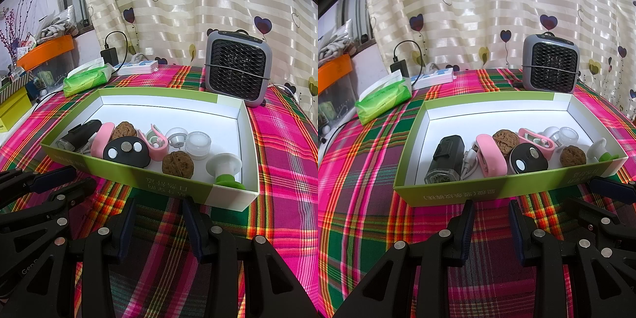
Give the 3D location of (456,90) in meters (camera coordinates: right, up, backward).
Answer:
(-0.047, 0.153, -0.309)

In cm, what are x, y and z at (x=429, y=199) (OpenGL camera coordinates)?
(-4.0, -3.3, -11.7)

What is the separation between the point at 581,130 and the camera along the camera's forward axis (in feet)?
0.614

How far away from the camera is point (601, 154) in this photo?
12.7cm

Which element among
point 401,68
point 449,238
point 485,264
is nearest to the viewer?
point 449,238

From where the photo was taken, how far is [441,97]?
11.46 inches

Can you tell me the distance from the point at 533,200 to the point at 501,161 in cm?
4.6

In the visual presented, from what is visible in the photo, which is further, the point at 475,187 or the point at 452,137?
the point at 452,137

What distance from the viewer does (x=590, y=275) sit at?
35mm

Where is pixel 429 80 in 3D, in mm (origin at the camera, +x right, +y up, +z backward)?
(-128, 205, -345)

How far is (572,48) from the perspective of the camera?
18.3 cm

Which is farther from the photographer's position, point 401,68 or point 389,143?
point 401,68

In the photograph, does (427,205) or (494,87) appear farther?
(494,87)

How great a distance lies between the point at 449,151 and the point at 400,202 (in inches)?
2.88

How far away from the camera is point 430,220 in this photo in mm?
121

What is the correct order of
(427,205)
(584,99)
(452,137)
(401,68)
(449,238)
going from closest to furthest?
(449,238)
(427,205)
(452,137)
(584,99)
(401,68)

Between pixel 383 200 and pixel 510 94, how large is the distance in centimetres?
21.6

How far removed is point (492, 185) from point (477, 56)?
471 millimetres

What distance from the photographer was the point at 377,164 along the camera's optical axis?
0.571 feet

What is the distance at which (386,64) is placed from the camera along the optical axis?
14.65 inches

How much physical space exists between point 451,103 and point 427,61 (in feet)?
1.082

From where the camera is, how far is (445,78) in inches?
13.71

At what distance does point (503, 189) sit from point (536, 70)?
24.3 centimetres
